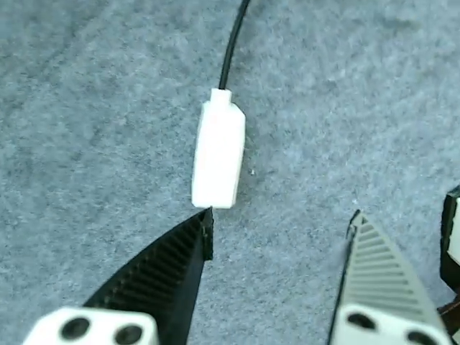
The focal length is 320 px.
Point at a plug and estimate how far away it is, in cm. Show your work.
Location: (219, 149)
Edges: (196, 146), (243, 152)
Span in pixels = √((243 - 196)² + (152 - 146)²) = 47 px
True span ≈ 2.2 cm
Depth = focal length · true span / span in pixels = 320 · 2.2 / 47 = 15.0 cm
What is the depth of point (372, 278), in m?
0.088
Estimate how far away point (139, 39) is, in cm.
15.0
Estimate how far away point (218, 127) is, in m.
0.146
